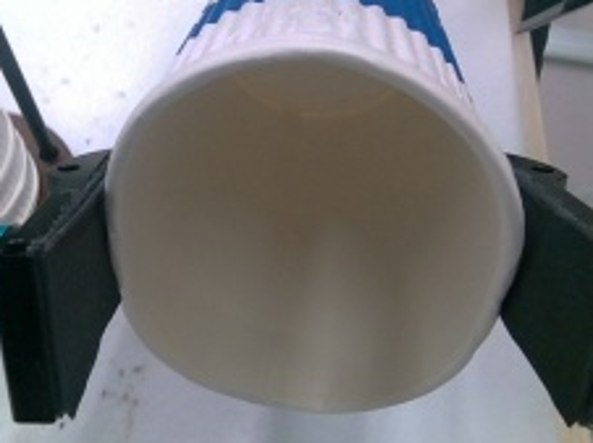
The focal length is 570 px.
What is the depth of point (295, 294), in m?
0.111
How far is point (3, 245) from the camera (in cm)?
7.3
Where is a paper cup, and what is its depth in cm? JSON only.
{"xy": [287, 260], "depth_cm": 11.7}
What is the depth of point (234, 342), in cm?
10.2
